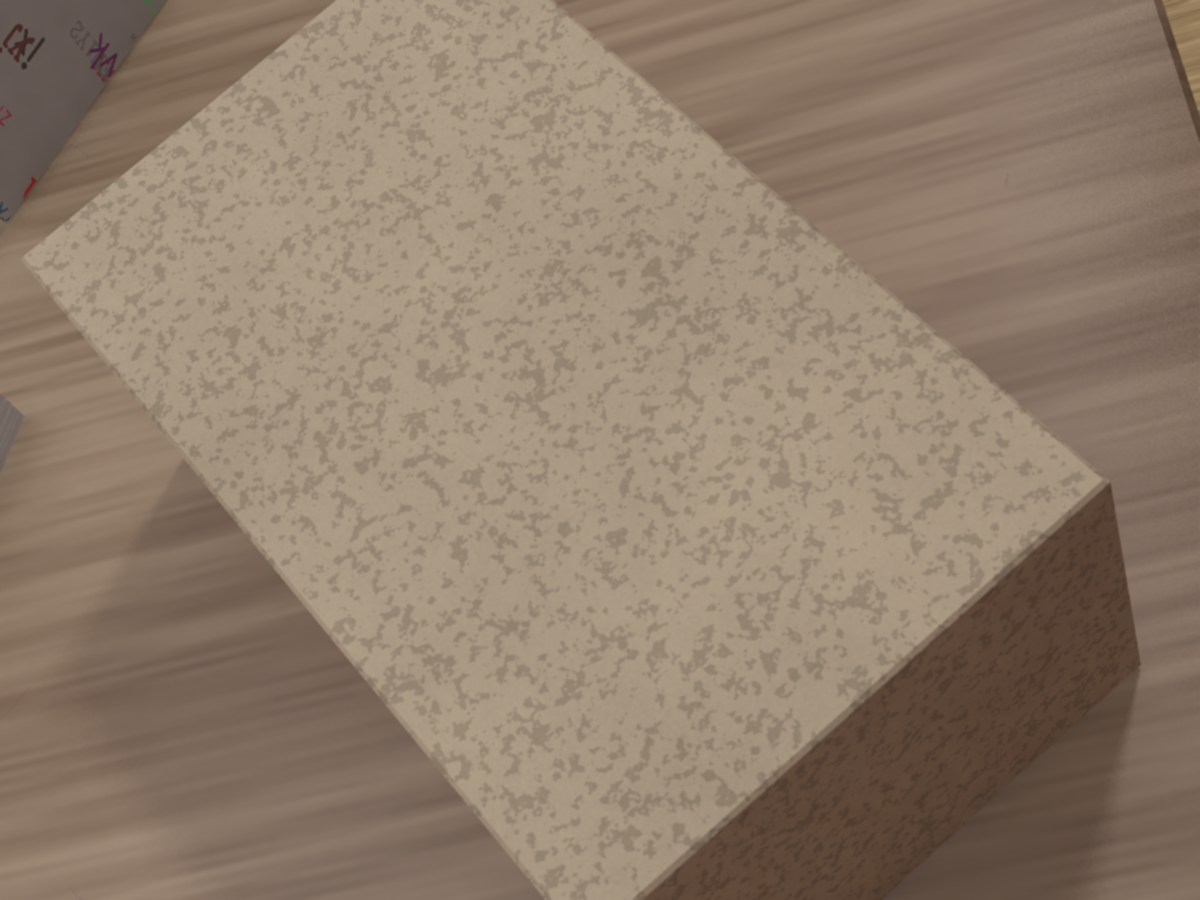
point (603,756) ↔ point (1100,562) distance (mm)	88
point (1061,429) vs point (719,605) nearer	point (719,605)
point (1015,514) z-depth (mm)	343
